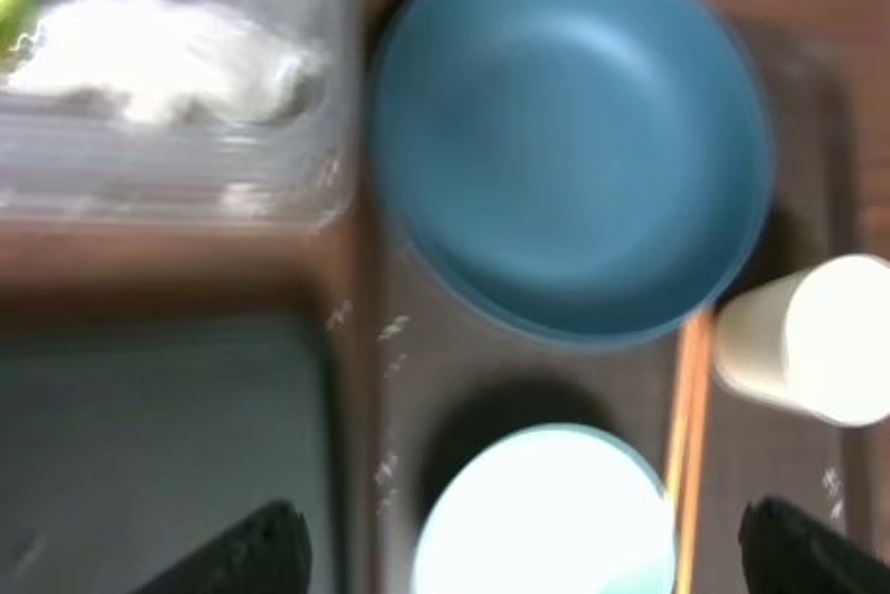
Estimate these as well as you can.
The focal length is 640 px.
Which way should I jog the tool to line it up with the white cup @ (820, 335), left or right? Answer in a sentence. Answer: Compared with the jaws, the white cup @ (820, 335) is off to the right.
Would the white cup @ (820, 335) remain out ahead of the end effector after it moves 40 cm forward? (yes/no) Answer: no
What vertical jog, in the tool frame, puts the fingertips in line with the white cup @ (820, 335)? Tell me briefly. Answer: Go 6.3 cm down.
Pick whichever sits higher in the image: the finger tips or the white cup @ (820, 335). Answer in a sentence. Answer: In the image, the white cup @ (820, 335) appears higher than the finger tips.
